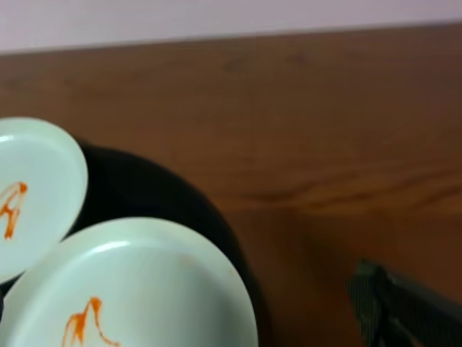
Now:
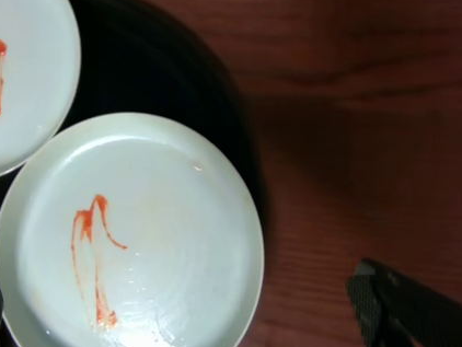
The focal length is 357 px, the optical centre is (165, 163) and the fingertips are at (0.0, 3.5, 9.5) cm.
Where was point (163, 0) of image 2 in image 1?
[154, 157]
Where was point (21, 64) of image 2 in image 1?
[37, 199]
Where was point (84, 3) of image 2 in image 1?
[93, 158]
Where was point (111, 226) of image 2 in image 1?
[104, 325]
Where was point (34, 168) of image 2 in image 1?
[35, 274]
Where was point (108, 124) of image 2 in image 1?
[109, 230]
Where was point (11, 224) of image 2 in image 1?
[5, 331]
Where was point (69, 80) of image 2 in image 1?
[75, 208]
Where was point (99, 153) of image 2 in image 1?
[96, 260]
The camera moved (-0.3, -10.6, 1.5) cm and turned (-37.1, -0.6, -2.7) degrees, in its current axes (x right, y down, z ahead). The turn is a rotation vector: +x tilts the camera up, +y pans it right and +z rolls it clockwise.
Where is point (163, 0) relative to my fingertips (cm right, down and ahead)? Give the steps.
In image 1: (154, 157)
Lens distortion: small
With the camera's turn undone = (154, 157) rotated by (37.1, 0.6, 2.7) degrees = (162, -117)
Disparity in y = -117 - 0 = -117 px
Pixels from centre = -117 - 163 = -280 px
Depth = (focal length × move down - pixels from centre × move ahead) / disparity = (357 × (-10.6) - (-280) × 1.5) / (-117) = (-3784.2 - (-420)) / (-117) = -3364.2 / (-117) = 28.8 cm
Right of the camera = (x - centre x) × depth / focal length = (163 - 165) × 28.8 / 357 = -0.2 cm
Down from the camera = (y - centre y) × depth / focal length = (0 - 163) × 28.8 / 357 = -13.1 cm
Offset = (right, down, depth) - fingertips = (-0.2, -13.1, 28.8) - (0.0, 3.5, 9.5) = (-0.2, -16.6, 19.3) cm
Between the fingers? no
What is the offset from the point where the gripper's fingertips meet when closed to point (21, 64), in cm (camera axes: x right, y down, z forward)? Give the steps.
In image 1: (37, 199)
Lens distortion: small
With the camera's turn undone = (37, 199) rotated by (37.1, 0.6, 2.7) degrees = (24, -62)
Disparity in y = -62 - 64 = -126 px
Pixels from centre = -62 - 163 = -225 px
Depth = (focal length × move down - pixels from centre × move ahead) / disparity = (357 × (-10.6) - (-225) × 1.5) / (-126) = (-3784.2 - (-337.5)) / (-126) = -3446.7 / (-126) = 27.4 cm
Right of the camera ≈ -11.1 cm
Down from the camera ≈ -7.7 cm
Offset = (right, down, depth) - fingertips = (-11.1, -7.7, 27.4) - (0.0, 3.5, 9.5) = (-11.1, -11.2, 17.9) cm
Between the fingers? no
